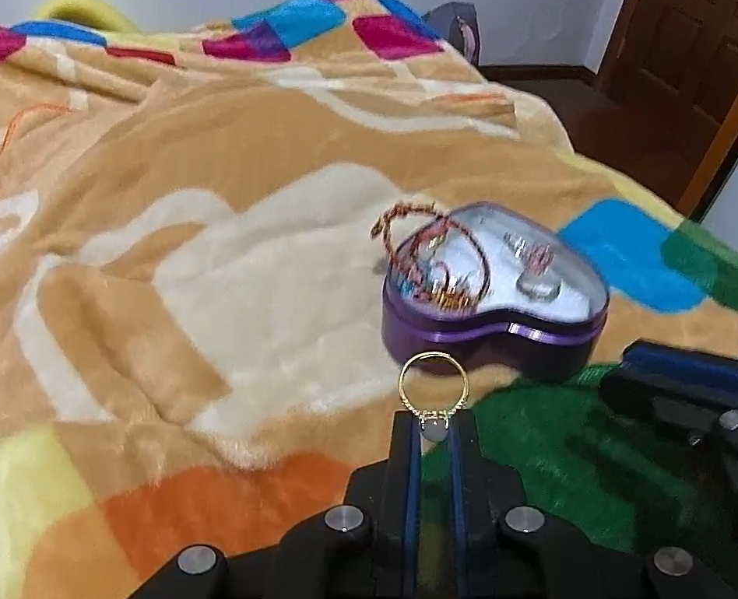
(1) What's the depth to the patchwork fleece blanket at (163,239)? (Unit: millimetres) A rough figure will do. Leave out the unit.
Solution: 247
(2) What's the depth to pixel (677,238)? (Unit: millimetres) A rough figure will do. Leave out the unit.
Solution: 287
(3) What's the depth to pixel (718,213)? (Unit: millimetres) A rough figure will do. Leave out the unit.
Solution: 1015
